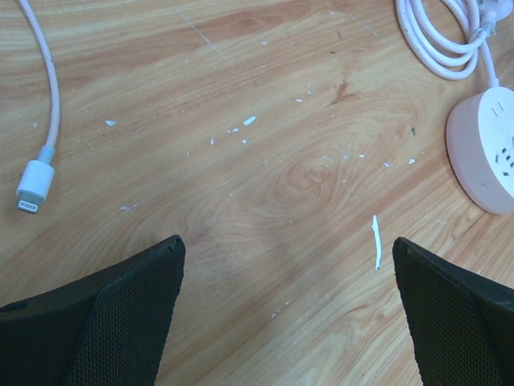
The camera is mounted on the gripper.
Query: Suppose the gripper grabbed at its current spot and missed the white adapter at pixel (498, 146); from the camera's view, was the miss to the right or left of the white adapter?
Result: left
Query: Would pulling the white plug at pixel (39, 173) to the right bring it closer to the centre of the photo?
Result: yes
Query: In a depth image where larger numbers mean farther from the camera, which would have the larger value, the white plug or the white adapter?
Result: the white adapter
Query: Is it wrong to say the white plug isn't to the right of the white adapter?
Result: no
